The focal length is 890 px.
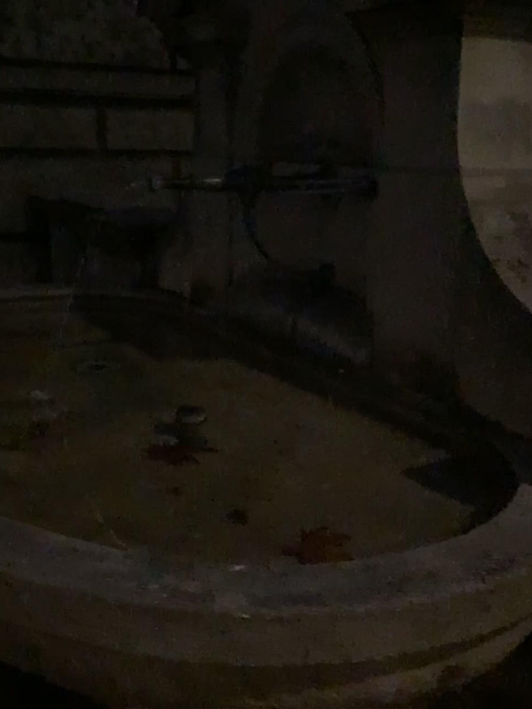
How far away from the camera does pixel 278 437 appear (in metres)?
3.11

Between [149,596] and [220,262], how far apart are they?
2.18 metres

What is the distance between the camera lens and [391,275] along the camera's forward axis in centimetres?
232

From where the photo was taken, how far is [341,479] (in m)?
2.72

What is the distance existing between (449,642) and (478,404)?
2.50 ft

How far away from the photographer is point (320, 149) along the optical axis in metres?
2.74

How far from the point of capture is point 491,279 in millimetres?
1980

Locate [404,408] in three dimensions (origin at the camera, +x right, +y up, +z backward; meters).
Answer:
(0.36, -0.14, -2.32)

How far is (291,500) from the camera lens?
305 cm

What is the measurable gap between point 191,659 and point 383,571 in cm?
32

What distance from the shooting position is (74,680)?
151 cm

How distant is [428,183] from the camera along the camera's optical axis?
212 cm

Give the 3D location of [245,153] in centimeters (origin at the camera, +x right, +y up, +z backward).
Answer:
(-7, 69, -308)

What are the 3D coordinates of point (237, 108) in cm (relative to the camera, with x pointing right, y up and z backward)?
(-10, 84, -306)

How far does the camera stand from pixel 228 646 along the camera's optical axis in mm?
1267
